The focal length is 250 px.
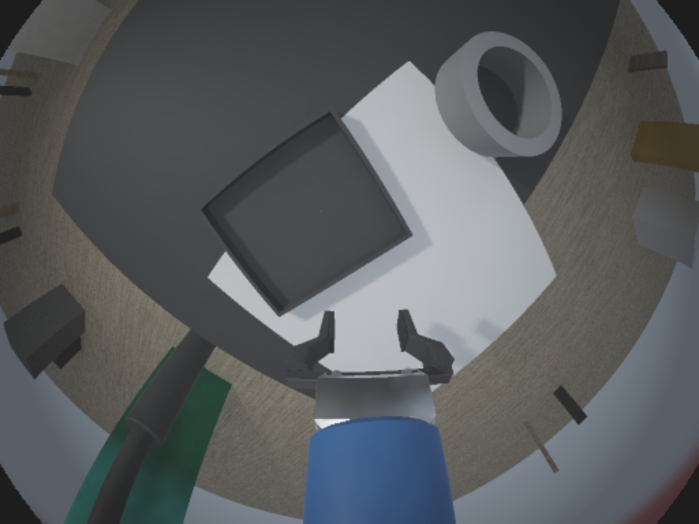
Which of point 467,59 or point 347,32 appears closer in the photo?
point 467,59

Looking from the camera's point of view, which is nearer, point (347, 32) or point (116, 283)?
point (347, 32)

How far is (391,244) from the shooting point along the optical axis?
0.194 metres

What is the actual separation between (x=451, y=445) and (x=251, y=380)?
191.2 centimetres

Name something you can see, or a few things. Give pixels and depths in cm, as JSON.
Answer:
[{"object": "tray", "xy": [305, 213], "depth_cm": 19.4}]

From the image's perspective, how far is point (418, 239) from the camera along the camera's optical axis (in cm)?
21.0

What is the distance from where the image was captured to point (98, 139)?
151 mm

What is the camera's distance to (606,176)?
1.018m

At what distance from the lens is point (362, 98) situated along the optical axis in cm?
17.0

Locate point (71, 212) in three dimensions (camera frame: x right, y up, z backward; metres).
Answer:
(-0.353, 0.063, -0.172)

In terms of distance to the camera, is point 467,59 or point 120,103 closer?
point 467,59

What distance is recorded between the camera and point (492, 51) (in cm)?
12.3

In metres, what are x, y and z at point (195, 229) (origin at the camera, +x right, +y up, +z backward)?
(-0.139, 0.029, -0.196)

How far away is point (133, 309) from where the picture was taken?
1.152 m

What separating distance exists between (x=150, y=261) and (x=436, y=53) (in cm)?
33.6

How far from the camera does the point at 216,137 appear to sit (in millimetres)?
171

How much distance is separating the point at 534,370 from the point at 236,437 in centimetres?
251.5
